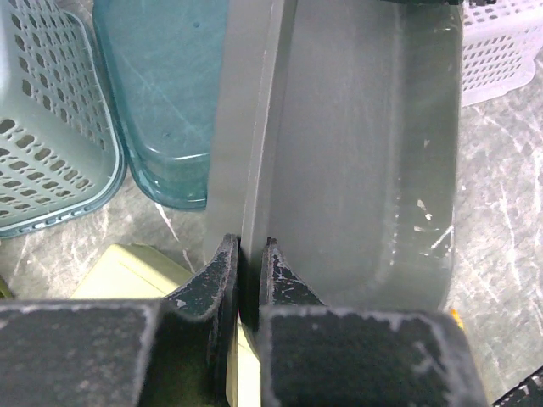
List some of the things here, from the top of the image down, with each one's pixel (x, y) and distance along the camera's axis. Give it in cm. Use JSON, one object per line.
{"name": "white plastic basket", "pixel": [502, 41], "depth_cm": 40.6}
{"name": "teal plastic tray", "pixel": [162, 58], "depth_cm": 44.4}
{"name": "yellow plastic container", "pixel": [132, 270], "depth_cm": 29.4}

